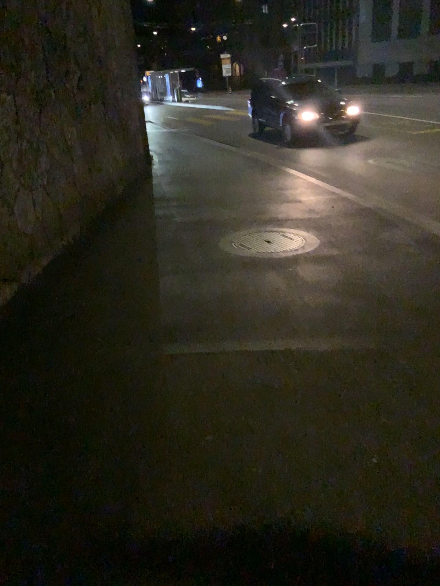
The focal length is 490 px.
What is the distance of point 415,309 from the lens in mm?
3287

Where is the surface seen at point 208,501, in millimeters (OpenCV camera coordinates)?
(-39, 806, 1829)

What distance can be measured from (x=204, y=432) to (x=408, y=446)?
88 centimetres

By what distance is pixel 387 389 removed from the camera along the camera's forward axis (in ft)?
8.08

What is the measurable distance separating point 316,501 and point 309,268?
99.0 inches

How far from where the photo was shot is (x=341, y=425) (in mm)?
2213

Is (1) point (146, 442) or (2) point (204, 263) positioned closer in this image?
(1) point (146, 442)

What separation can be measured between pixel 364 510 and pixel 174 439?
2.76ft

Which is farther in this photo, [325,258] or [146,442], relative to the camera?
[325,258]

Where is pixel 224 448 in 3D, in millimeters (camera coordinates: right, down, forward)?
(24, 700, 2104)

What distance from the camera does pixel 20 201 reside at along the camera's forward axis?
13.3ft

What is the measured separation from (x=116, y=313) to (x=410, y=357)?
6.42 ft

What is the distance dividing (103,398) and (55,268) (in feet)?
7.57

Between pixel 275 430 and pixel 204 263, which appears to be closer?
pixel 275 430

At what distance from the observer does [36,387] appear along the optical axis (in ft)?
8.58

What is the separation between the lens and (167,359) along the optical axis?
9.36ft

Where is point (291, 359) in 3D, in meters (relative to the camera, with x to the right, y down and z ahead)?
(0.41, 0.42, 2.79)

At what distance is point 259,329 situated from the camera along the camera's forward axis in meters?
3.15

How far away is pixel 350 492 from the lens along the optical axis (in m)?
1.85

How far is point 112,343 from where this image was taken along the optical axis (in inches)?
120

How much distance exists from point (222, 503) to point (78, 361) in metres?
1.38
